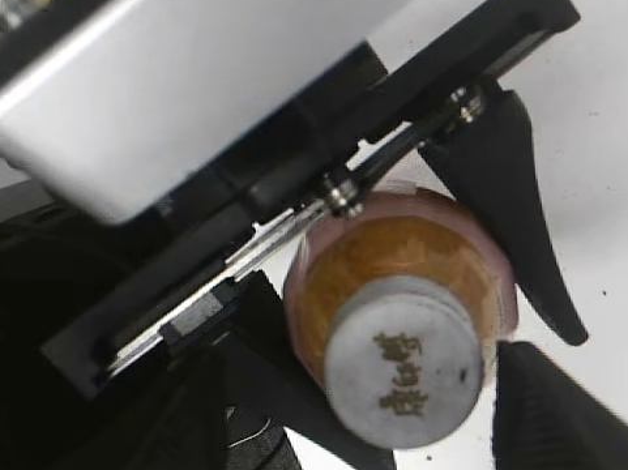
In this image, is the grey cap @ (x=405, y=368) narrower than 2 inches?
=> Yes
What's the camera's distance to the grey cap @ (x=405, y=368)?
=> 11.5 centimetres
